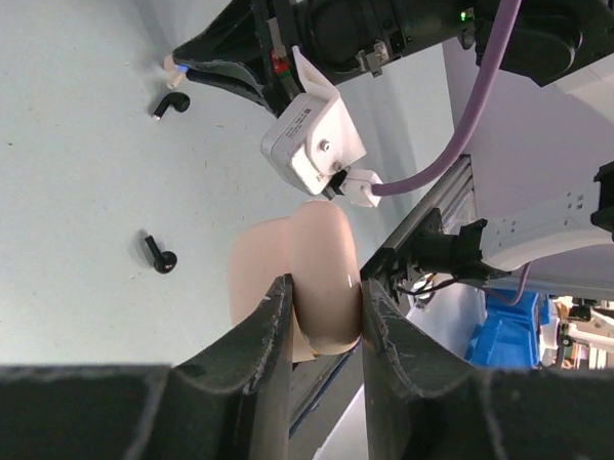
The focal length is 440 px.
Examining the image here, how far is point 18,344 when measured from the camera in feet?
0.904

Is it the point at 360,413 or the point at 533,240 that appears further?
the point at 360,413

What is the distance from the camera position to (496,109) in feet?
2.713

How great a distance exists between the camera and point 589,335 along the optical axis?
54.59 inches

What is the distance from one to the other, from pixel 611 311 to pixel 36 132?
156.2 centimetres

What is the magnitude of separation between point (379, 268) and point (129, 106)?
1.297ft

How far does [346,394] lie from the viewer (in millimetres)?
562

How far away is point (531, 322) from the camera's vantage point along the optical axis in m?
0.967

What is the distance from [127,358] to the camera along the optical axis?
1.087 feet

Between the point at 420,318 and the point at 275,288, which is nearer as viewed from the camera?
the point at 275,288

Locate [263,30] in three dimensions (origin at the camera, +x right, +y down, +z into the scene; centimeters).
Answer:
(-2.5, -12.1, 26.9)

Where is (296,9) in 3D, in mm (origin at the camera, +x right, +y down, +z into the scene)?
(-6, -137, 275)

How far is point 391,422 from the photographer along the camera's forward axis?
7.2cm

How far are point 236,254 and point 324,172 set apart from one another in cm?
9.4

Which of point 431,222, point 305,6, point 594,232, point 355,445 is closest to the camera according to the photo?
point 305,6

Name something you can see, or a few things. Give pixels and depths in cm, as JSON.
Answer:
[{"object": "cream pebble-like charging case", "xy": [328, 264], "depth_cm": 14.0}]

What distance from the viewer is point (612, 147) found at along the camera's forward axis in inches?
29.18

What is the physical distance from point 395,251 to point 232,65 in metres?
0.418
